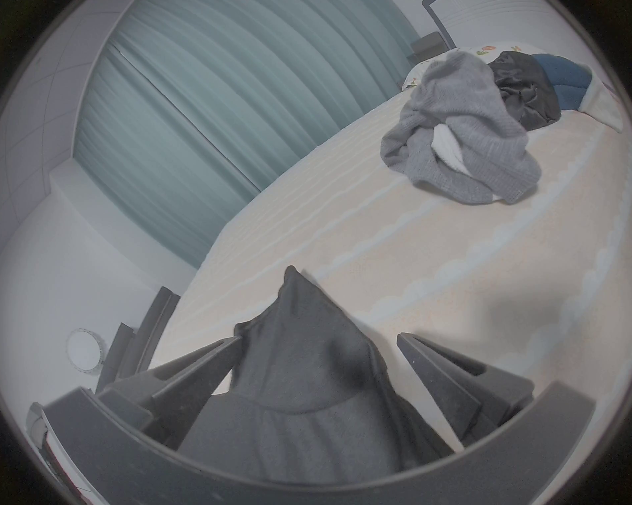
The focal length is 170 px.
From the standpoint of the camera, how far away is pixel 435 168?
143mm

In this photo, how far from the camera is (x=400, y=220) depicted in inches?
6.79

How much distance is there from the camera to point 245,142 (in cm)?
109.3

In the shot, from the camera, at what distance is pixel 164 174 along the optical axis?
1221 mm

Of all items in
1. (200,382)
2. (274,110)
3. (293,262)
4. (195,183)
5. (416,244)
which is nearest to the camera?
(200,382)

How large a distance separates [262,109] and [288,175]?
0.63 m

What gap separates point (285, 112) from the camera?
3.141 feet

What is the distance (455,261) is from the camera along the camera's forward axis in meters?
0.11

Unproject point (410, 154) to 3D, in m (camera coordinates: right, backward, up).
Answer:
(0.120, -0.183, 0.124)

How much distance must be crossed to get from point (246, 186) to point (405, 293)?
1501 mm

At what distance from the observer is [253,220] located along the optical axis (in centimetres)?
64.4

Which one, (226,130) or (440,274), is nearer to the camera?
(440,274)

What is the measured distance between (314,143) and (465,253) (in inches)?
50.19

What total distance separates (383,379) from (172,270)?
9.166ft

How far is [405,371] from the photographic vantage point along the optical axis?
3.54 inches

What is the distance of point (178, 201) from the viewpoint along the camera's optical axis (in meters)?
1.45

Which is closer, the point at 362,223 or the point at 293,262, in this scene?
the point at 362,223

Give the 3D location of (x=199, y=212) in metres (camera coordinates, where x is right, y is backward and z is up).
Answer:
(-1.199, -1.544, 0.419)

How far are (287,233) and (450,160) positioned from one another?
286 millimetres

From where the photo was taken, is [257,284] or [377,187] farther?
[257,284]

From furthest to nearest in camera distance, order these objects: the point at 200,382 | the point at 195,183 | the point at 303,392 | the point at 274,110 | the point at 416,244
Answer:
1. the point at 195,183
2. the point at 274,110
3. the point at 416,244
4. the point at 303,392
5. the point at 200,382

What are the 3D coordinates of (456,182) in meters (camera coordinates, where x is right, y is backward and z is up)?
(0.135, -0.130, 0.067)

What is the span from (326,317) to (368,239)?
96mm
